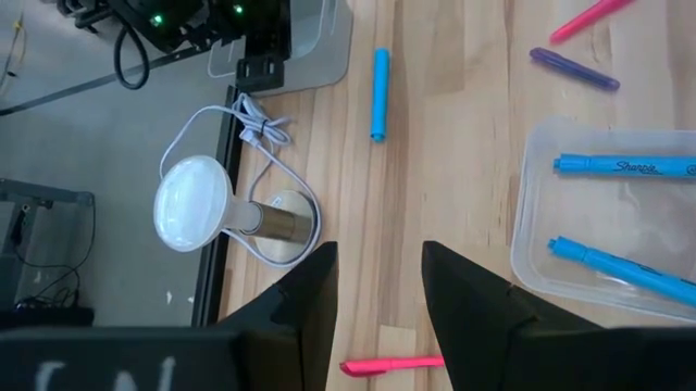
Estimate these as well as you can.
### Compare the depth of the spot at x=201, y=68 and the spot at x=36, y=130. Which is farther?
the spot at x=36, y=130

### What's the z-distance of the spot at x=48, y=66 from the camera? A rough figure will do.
about 3.3 meters

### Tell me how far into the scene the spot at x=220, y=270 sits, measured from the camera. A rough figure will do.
about 0.5 meters

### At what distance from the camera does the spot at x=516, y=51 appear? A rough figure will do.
about 0.4 meters

